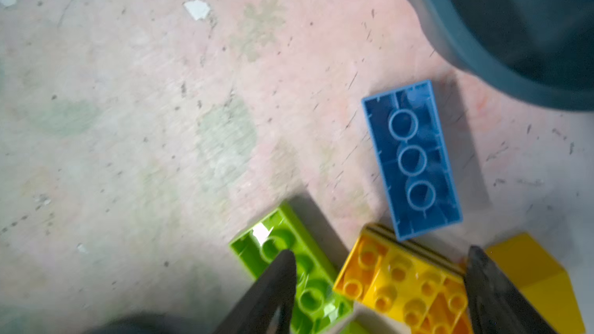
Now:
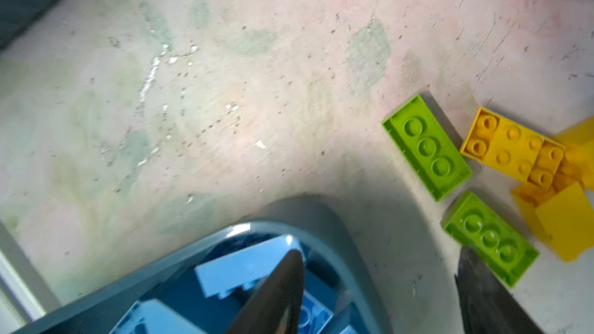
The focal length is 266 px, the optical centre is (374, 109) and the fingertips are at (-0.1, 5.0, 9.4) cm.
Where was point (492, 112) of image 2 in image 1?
[382, 234]
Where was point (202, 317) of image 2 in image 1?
out of view
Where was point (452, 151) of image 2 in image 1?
[328, 279]
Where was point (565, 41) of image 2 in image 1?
[491, 136]
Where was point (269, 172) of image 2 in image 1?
[96, 284]
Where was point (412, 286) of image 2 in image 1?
out of view
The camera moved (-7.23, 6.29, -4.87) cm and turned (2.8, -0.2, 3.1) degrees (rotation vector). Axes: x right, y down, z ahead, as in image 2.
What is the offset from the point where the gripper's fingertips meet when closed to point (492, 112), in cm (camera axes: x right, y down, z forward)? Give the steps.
Same point in image 1: (382, 234)
Lens distortion: small
Without the rotation = (382, 234) rotated by (-2.8, 0.2, -3.1) degrees = (390, 250)
Shift in y = 250 − 112 = 138 px
Pixels from centre = 250 − 109 = 141 px
Depth = (focal length × move down − pixels from centre × move ahead) / shift = (266 × 6.29 − 141 × (-4.87)) / 138 = (1673.14 − (-686.67)) / 138 = 2359.81 / 138 = 17.1 cm
Right of the camera = (x − centre x) × depth / focal length = (492 − 374) × 17.1 / 266 = 7.6 cm
Down from the camera = (y − centre y) × depth / focal length = (112 − 109) × 17.1 / 266 = 0.2 cm
From the fingertips = (right, down, depth) − fingertips = (7.6, 0.2, 17.1) − (-0.1, 5.0, 9.4) = (7.7, -4.8, 7.7) cm
Between the fingers? no
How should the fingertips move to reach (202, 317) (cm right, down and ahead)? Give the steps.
Same point in image 1: out of view, so can't triangulate
Depth by eye ≈ 15.2 cm
Right of the camera ≈ -9.9 cm
Down from the camera ≈ 11.1 cm
From the fingertips = (right, down, depth) − fingertips = (-9.9, 11.1, 15.2) − (-0.1, 5.0, 9.4) = (-9.8, 6.1, 5.8) cm
Between the fingers? no
